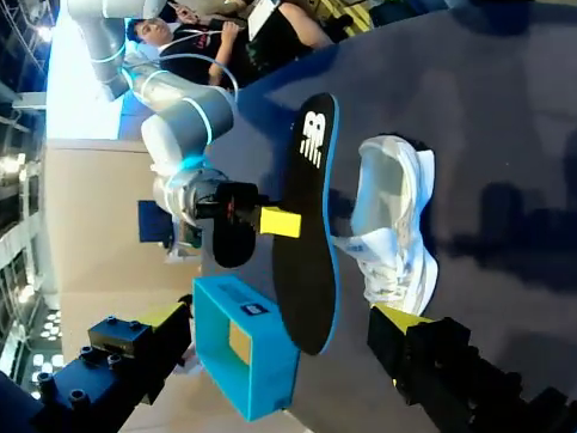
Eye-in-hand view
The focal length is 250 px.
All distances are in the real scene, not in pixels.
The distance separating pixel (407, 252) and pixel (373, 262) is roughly 5 cm.
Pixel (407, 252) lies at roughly 28 cm from the camera.
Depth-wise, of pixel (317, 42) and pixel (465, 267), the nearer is pixel (465, 267).
